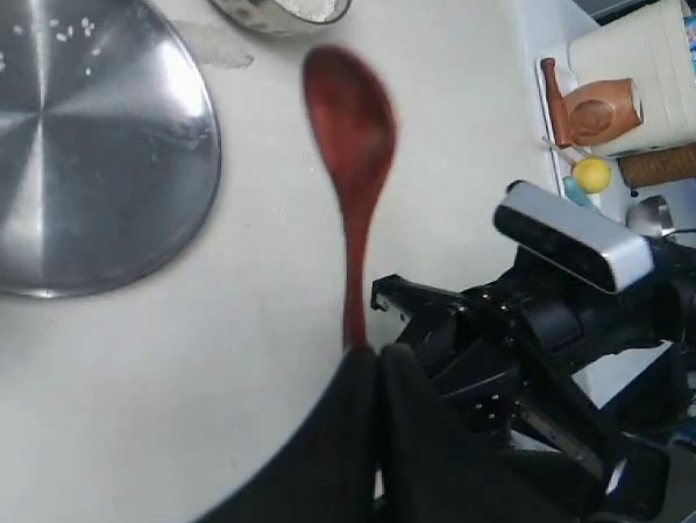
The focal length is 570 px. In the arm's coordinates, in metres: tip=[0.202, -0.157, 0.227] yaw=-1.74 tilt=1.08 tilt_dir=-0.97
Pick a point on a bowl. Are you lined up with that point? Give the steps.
Bowl: at (247, 2)
Where the gripper would land if lowered straight down: left of the picture
Offset right in the picture ≈ 0.104 m
Offset up in the picture ≈ 0.253 m
Picture right, in the arm's axes = (cos(yaw), sin(yaw)) = (cos(-1.74), sin(-1.74)) = (-0.168, -0.986)
Picture up, in the arm's axes = (-sin(yaw), cos(yaw)) = (0.986, -0.168)
Move = offset right × picture right + offset up × picture up = 0.104 × (-0.168, -0.986) + 0.253 × (0.986, -0.168) = (0.232, -0.145) m
New position = tip + move = (0.202, -0.157) + (0.232, -0.145) = (0.434, -0.302) m
Length of the move = √(0.232² + (-0.145)²) = 0.274 m
Lined up (within 0.02 m)? 0.274 ≥ 0.02, so no
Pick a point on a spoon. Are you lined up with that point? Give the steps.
Spoon: at (353, 142)
Where the gripper would land if lowered straight down: left of the picture
Offset right in the picture ≈ 0.266 m
Offset up in the picture ≈ 0.230 m
Picture right, in the arm's axes = (cos(yaw), sin(yaw)) = (cos(-1.74), sin(-1.74)) = (-0.168, -0.986)
Picture up, in the arm's axes = (-sin(yaw), cos(yaw)) = (0.986, -0.168)
Move = offset right × picture right + offset up × picture up = 0.266 × (-0.168, -0.986) + 0.230 × (0.986, -0.168) = (0.182, -0.301) m
New position = tip + move = (0.202, -0.157) + (0.182, -0.301) = (0.384, -0.458) m
Length of the move = √(0.182² + (-0.301)²) = 0.352 m
Lined up (within 0.02 m)? 0.352 ≥ 0.02, so no
